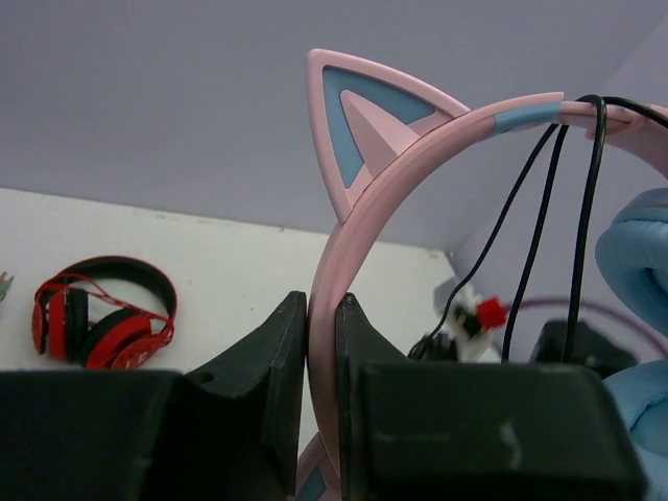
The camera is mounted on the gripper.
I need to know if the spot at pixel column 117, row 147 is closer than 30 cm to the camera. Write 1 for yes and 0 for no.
0
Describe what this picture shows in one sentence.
A dark gripper holds a pink and blue cat-ear headset above a white surface, with a red and black pair of headphones lying to the left and blurry objects to the right.
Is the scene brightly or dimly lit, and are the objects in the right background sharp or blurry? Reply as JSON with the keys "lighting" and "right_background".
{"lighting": "dim", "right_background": "blurry"}
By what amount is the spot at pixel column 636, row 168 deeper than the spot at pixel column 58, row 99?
16 cm
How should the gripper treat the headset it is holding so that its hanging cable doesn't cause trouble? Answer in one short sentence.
Keep a gentle grip on the band and move slowly so the dangling black cable doesn't snag.
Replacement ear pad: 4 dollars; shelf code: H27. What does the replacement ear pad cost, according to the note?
4 dollars
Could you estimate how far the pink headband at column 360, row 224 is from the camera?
13 cm
